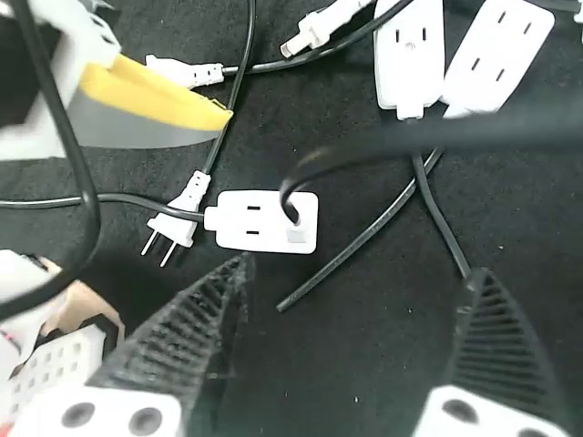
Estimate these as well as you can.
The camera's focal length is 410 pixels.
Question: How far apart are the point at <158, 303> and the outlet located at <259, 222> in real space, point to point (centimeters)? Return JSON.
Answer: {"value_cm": 7.7}

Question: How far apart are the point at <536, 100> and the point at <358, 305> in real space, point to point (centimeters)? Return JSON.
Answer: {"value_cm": 13.3}

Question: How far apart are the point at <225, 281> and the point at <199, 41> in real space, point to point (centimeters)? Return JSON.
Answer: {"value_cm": 15.7}

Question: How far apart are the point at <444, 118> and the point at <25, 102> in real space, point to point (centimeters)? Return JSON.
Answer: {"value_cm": 16.9}

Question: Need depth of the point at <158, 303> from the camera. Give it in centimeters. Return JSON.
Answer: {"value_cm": 22.6}

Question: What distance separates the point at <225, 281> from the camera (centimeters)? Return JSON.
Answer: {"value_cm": 11.4}

